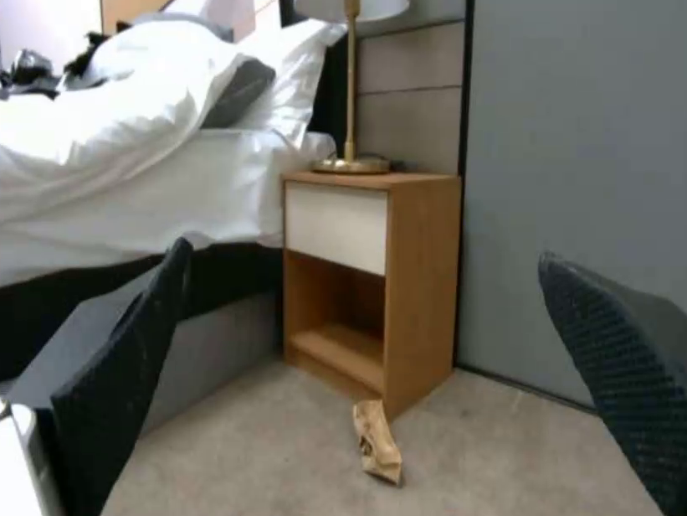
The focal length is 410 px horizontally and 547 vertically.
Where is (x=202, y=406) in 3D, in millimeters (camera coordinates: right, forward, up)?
(-356, 1018, -283)

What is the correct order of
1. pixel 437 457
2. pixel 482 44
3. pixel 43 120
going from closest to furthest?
pixel 43 120 → pixel 437 457 → pixel 482 44

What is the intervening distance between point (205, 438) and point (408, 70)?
903 mm

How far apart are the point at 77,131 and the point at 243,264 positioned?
0.478 meters

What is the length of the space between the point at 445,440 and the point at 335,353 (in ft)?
1.144

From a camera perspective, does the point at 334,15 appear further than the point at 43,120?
Yes

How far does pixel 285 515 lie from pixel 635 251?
868 mm

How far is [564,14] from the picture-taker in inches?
37.57

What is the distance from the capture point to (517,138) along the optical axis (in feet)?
3.422

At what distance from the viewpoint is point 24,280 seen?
0.692 metres

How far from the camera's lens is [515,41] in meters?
1.021

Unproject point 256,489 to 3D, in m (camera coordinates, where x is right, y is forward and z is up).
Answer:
(-0.167, 0.769, -0.333)

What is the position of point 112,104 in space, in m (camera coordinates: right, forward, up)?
(-0.444, 0.779, 0.221)

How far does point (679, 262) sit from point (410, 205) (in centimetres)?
58.3

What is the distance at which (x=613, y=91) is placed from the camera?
91.8 cm

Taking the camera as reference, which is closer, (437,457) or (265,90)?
(437,457)

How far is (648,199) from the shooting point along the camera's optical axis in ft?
2.964

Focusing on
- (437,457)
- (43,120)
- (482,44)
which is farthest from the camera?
(482,44)

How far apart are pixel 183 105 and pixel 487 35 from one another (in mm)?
753

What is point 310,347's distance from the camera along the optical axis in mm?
1171

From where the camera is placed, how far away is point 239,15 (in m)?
1.504

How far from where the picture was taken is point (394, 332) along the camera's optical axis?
3.133 ft
